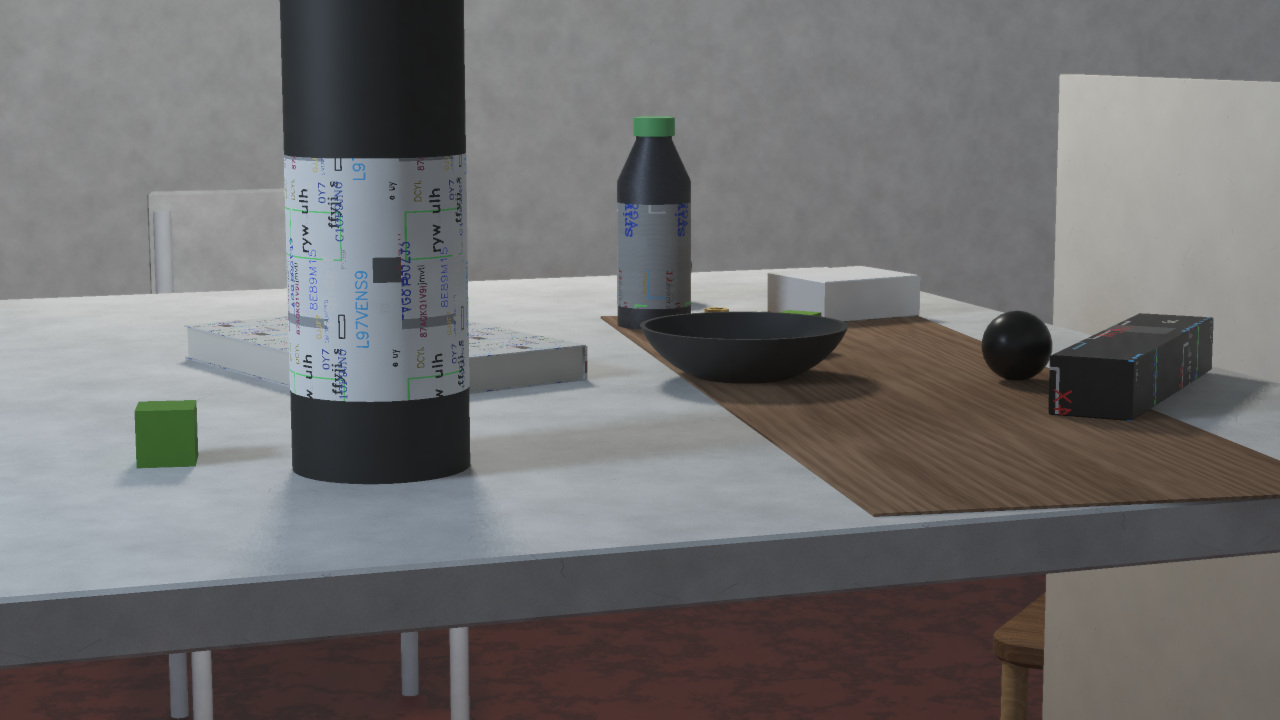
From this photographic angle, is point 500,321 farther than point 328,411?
Yes

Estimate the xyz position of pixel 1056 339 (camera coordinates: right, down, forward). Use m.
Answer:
(0.290, -0.014, 1.507)

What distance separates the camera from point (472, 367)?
1288 mm

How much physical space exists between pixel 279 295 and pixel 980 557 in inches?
36.66

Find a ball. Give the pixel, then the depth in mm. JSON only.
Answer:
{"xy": [1017, 345], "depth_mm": 1298}

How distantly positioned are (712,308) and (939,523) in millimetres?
664

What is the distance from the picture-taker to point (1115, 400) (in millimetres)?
1187

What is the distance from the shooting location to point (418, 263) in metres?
1.023

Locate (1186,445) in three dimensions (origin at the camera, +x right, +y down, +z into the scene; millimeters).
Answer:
(282, 44, 1116)

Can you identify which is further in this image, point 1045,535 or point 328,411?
point 328,411

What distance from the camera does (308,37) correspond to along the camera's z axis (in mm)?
1008

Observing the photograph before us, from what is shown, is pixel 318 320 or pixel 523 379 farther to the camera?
pixel 523 379

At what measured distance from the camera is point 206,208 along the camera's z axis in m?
3.405

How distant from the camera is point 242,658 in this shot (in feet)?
12.556

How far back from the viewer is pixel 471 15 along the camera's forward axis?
451.7 cm

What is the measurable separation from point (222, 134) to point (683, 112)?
3.248 ft

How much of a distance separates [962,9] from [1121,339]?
145.68 inches

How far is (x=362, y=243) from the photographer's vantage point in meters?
1.014
